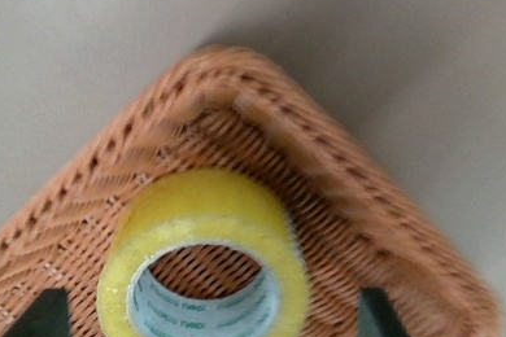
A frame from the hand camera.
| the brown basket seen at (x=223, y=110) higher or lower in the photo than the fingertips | higher |
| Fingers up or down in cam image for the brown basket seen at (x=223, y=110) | up |
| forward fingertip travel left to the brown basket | 0.114 m |
